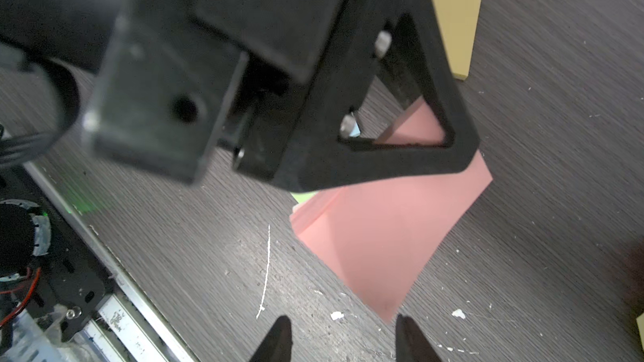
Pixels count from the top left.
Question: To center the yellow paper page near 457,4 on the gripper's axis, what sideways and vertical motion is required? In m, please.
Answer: Right by 0.10 m, up by 0.11 m.

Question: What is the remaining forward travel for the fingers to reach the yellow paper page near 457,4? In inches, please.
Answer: 9 in.

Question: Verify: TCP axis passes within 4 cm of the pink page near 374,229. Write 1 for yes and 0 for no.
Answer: 1

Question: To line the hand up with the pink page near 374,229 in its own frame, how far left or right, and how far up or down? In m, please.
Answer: Right by 0.01 m, up by 0.03 m.

